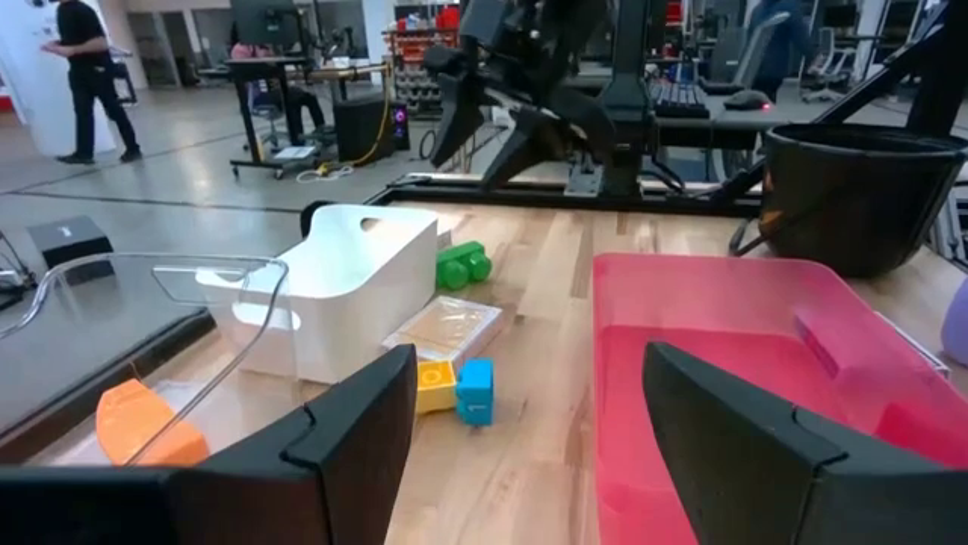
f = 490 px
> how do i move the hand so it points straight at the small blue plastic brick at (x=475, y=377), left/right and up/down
left: 19 mm, then down: 121 mm
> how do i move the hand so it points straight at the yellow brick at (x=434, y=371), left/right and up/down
left: 49 mm, then down: 129 mm
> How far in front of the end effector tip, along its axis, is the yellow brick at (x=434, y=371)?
211 mm
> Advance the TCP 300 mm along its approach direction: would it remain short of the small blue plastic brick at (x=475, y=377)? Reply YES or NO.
NO
